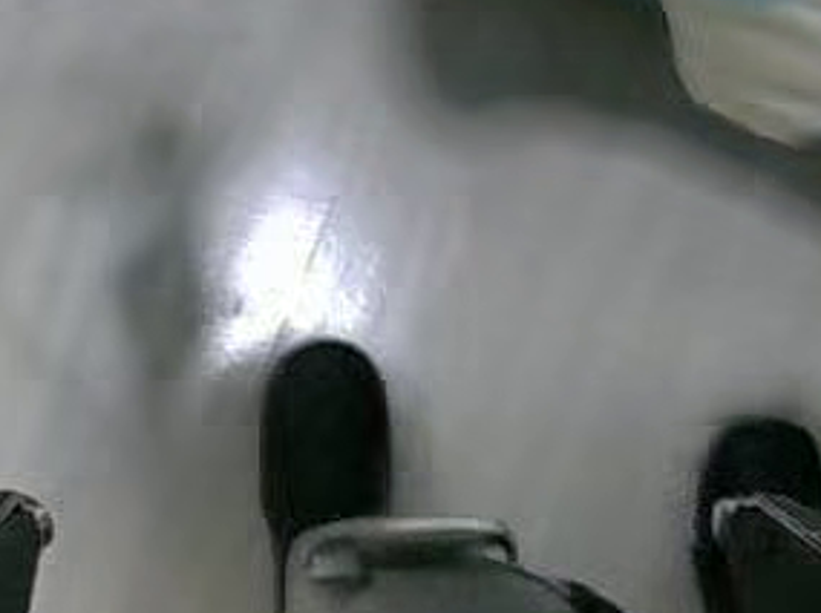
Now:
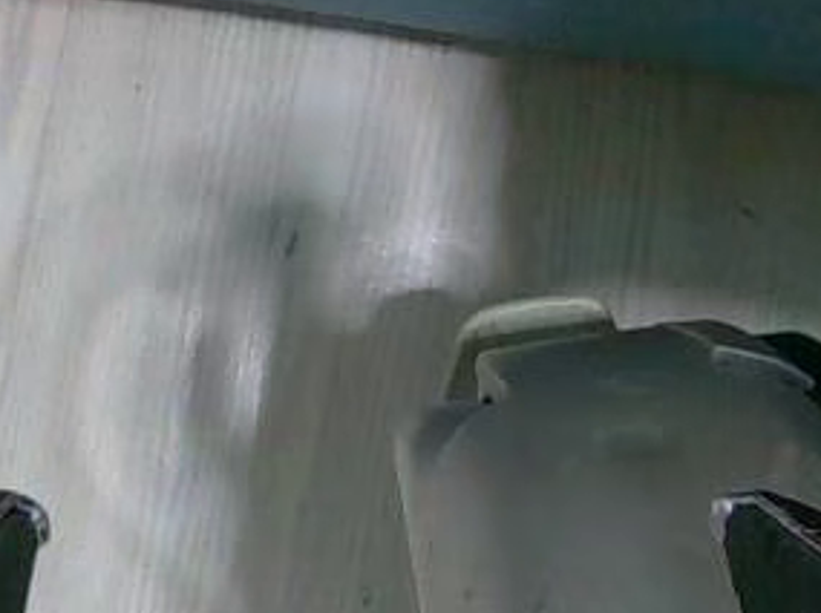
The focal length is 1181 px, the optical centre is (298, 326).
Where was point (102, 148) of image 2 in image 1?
out of view
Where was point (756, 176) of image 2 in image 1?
[570, 70]
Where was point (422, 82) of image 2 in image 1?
out of view
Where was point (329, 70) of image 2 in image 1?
out of view
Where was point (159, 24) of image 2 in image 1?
out of view
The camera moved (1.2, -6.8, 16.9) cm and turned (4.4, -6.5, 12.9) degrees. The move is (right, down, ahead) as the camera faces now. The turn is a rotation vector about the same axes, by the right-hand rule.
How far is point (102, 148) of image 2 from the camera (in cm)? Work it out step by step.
In image 1: out of view, so can't triangulate
Depth: about 45.6 cm
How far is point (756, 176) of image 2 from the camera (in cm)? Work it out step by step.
In image 1: (570, 70)
Lens distortion: small
Without the rotation = (570, 70) rotated by (-4.4, 6.5, -12.9) degrees = (653, 87)
Shift in x = 653 - 756 = -103 px
Pixels from centre = 653 - 298 = 355 px
Depth = (focal length * move right - pixels from centre * move ahead) / shift = (1181 * 1.2 - 355 * 16.9) / (-103) = (1417.2 - 5999.5) / (-103) = -4582.3 / (-103) = 44.5 cm
